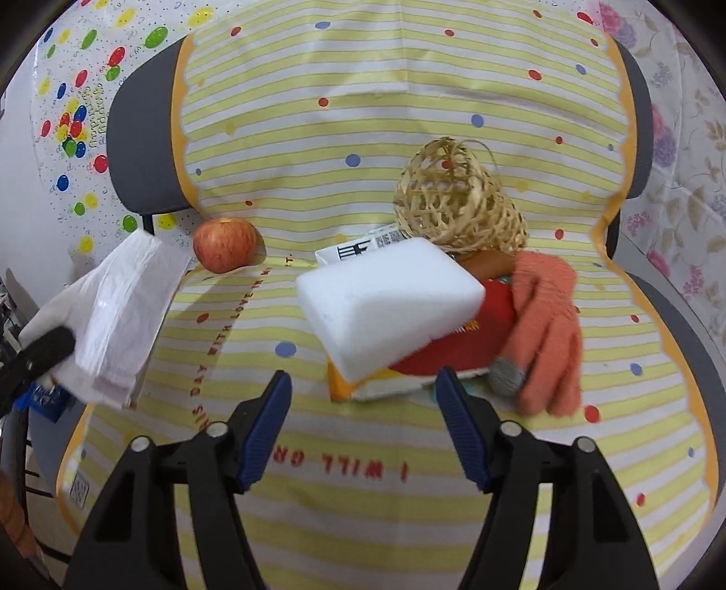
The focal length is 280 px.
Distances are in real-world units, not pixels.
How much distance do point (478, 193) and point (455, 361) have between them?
11.3cm

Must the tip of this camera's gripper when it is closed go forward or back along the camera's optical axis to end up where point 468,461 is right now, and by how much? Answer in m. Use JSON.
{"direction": "back", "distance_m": 0.059}

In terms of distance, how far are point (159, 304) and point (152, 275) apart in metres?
0.020

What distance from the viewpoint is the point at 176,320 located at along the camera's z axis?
0.245m

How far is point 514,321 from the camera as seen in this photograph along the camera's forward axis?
178 mm

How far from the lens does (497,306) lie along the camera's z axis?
18.8 cm

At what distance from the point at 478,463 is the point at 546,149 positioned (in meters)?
0.309

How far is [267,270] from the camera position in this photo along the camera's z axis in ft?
0.958

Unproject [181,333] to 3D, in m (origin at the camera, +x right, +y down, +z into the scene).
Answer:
(-0.171, 0.026, 0.226)

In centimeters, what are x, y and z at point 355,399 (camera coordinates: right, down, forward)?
(-0.4, 5.3, 15.6)

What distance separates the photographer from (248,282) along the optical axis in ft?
0.910

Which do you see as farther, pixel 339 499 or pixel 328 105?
pixel 328 105

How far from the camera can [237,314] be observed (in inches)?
9.22

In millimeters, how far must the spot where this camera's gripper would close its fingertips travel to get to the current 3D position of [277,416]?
48

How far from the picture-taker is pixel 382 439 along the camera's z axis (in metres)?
0.135

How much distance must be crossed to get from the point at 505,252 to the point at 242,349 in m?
0.236

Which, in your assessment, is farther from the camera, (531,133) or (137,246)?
(531,133)

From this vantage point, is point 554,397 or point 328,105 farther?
point 328,105

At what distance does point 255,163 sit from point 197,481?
0.297m

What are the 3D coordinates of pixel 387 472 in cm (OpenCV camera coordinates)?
(1.3, 8.3, 12.1)

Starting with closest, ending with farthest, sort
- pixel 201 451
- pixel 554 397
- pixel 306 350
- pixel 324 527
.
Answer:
1. pixel 201 451
2. pixel 324 527
3. pixel 554 397
4. pixel 306 350

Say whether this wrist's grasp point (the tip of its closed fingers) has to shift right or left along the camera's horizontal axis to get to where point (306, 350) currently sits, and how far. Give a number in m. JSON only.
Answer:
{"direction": "left", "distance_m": 0.040}

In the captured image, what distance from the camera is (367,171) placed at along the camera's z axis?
0.863 feet

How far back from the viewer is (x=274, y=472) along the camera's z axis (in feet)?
0.404

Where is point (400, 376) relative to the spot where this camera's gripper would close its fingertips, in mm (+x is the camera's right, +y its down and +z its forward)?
(21, 3, 24)

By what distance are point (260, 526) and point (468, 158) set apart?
0.260 metres

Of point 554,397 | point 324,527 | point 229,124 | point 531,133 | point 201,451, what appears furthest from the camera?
point 229,124
